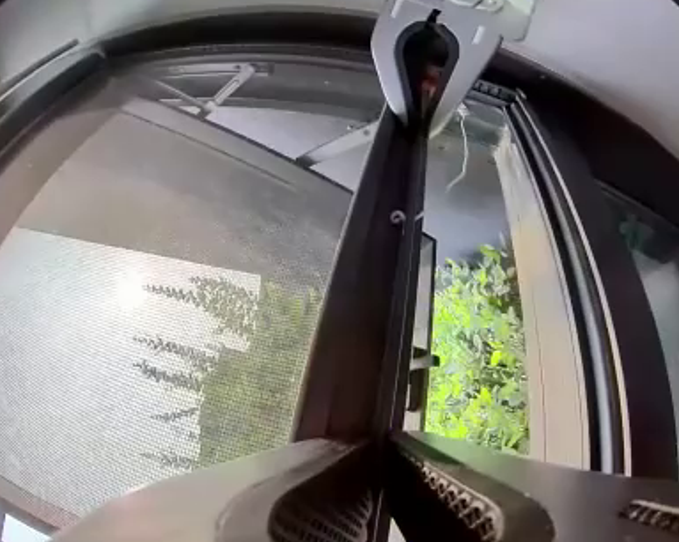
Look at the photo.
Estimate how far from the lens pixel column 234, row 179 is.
51.5 centimeters
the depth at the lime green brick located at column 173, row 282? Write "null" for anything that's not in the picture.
null
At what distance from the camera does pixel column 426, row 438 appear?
8.9 centimeters
